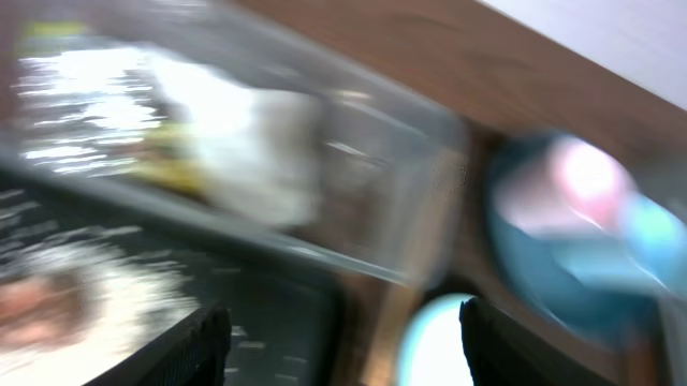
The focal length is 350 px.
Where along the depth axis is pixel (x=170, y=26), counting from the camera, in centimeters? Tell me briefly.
Pixel (x=170, y=26) lies at roughly 29.7 cm from the camera.
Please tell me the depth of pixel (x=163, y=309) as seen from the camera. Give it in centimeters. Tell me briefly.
Measured from the camera, pixel (x=163, y=309) is 24.4 cm away.
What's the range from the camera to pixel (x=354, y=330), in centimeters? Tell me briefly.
Measured from the camera, pixel (x=354, y=330) is 28.4 cm away.
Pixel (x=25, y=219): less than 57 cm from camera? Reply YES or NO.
YES
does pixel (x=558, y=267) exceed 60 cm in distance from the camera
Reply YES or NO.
NO
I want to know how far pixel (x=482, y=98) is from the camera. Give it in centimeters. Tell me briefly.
Looking through the camera, pixel (x=482, y=98) is about 41.3 cm away.
